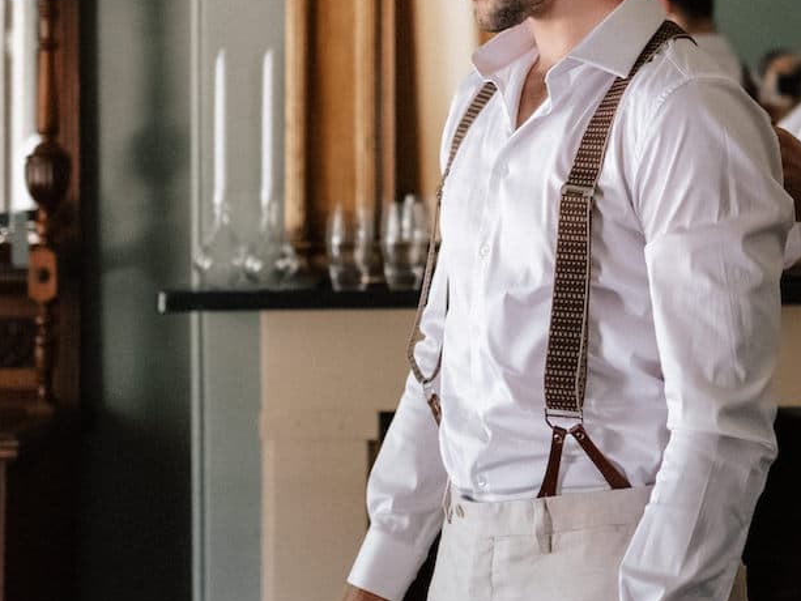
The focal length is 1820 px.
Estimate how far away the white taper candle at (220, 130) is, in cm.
314.1
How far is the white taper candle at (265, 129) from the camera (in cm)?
315.6
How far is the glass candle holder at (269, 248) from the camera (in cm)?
310.5
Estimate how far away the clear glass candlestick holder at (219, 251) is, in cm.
311.5
